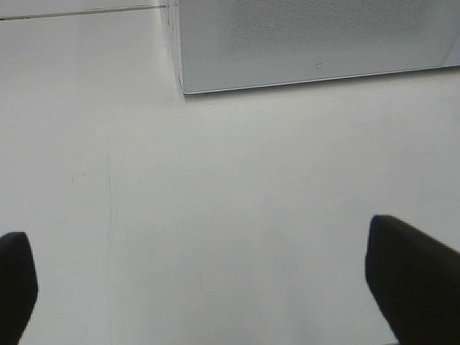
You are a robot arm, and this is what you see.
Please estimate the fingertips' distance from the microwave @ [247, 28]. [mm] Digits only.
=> 378
